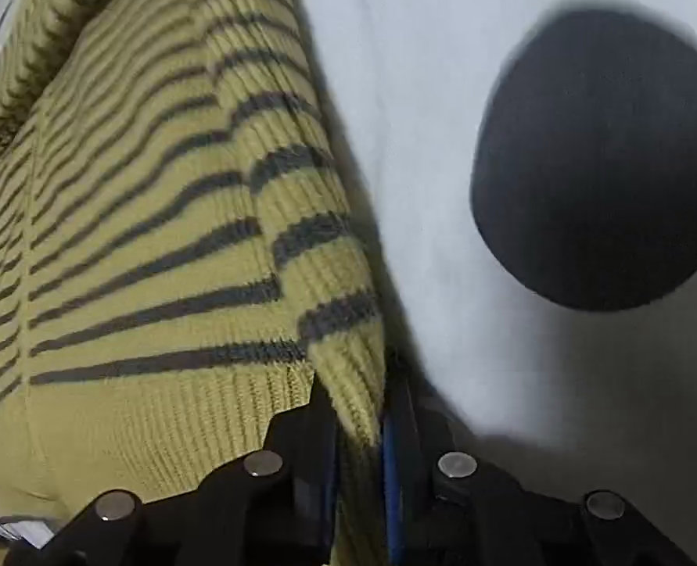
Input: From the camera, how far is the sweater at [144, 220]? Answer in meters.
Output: 0.164 m
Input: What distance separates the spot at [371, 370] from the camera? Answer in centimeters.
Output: 9.9 cm
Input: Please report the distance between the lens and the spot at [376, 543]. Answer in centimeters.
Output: 9.7 cm
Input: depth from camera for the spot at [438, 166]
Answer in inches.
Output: 4.8 in
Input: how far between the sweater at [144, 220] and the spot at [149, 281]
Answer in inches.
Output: 0.9 in
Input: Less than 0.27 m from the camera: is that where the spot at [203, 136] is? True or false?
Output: true
